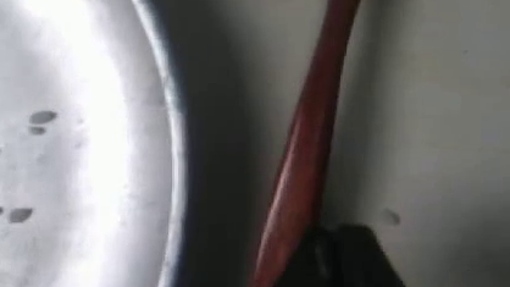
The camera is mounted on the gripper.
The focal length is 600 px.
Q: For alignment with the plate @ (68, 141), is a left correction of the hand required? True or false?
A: True.
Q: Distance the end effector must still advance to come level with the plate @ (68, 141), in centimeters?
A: 3.9 centimeters.
